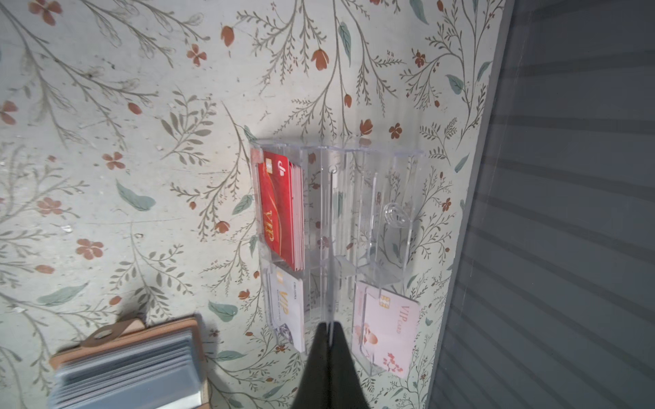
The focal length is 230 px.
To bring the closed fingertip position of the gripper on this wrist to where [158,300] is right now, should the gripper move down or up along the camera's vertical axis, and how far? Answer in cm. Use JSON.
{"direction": "down", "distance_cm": 3.1}

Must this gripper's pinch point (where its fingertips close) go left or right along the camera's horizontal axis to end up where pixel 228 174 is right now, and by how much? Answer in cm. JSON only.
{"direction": "left", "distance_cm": 8.7}

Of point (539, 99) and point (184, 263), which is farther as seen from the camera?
point (539, 99)

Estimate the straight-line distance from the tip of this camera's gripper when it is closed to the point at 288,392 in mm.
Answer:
308

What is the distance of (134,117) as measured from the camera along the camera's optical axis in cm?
16.3

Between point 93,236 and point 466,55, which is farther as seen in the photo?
point 466,55

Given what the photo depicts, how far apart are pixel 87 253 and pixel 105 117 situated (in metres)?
0.099

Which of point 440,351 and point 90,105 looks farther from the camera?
point 440,351

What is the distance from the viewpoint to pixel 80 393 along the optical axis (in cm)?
17.9

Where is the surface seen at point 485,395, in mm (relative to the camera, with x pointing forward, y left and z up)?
(434, -299, -338)

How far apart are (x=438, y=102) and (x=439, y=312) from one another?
1.130ft

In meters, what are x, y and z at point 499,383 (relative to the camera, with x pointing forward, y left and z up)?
(0.403, -0.302, -0.294)

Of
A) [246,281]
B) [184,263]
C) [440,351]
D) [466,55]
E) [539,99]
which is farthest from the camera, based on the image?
[440,351]

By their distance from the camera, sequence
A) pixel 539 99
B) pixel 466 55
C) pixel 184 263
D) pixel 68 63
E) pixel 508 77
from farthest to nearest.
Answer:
pixel 508 77
pixel 539 99
pixel 466 55
pixel 184 263
pixel 68 63

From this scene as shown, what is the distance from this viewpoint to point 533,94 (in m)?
0.295

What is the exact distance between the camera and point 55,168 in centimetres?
15.5

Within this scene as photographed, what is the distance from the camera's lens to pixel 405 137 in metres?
0.268

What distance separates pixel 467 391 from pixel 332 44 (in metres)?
0.627

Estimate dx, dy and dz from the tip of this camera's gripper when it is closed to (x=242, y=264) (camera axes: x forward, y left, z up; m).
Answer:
(0.140, 0.086, -0.006)

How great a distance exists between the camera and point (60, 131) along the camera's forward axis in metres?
0.150

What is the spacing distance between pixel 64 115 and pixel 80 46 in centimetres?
4.2

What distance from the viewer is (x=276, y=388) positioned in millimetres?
311

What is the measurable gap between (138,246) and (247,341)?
15.3cm

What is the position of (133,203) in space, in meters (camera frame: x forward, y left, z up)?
(0.179, 0.152, 0.001)

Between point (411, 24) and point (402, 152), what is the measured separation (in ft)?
0.390

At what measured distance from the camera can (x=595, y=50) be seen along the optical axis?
0.241 metres

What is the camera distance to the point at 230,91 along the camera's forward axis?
0.599 ft
